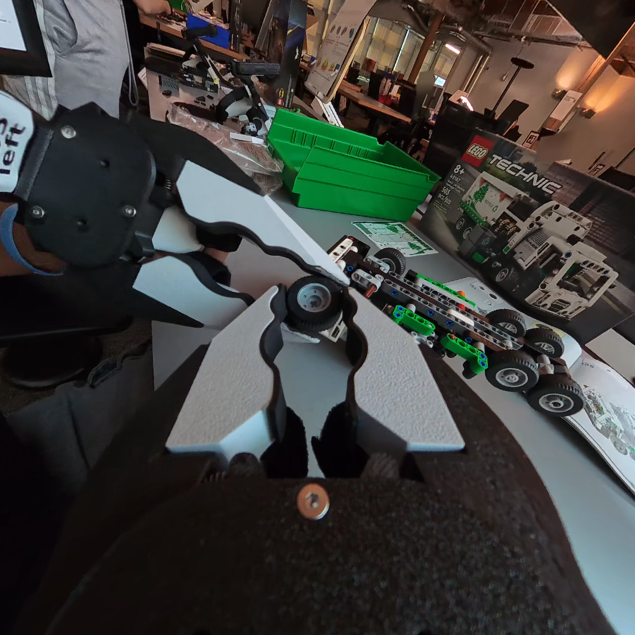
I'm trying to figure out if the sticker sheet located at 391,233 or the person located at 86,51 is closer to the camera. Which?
The sticker sheet.
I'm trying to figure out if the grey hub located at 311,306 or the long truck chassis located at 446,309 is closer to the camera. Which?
The grey hub.
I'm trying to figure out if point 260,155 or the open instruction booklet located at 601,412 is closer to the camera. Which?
The open instruction booklet located at 601,412.
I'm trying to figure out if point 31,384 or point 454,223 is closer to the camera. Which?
Point 454,223.
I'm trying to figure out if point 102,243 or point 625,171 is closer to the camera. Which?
Point 102,243.
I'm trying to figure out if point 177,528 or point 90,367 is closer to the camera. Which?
Point 177,528.
